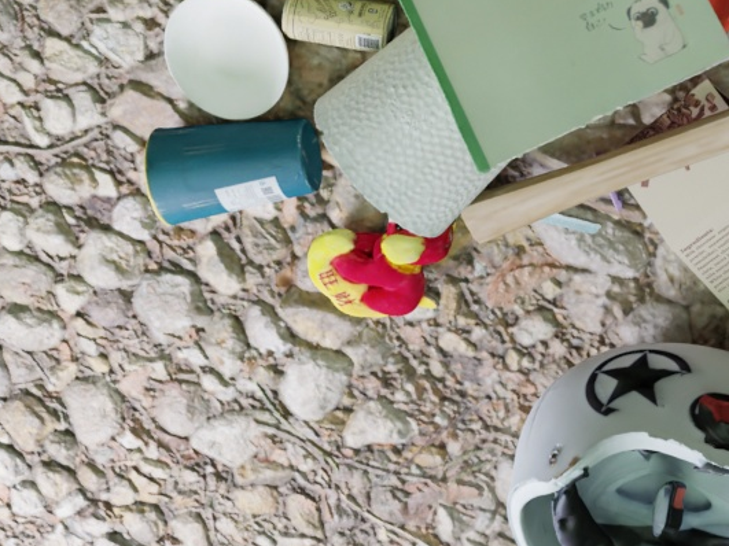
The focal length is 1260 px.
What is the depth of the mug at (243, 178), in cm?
97.7
